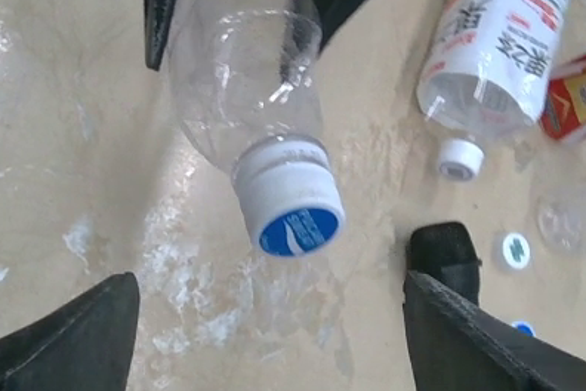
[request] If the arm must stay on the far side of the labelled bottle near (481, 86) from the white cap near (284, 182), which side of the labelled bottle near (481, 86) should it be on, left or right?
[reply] right
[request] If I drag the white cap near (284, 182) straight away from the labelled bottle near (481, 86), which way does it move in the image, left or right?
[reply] left
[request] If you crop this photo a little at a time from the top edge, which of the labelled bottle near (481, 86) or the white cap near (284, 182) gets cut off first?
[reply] the labelled bottle
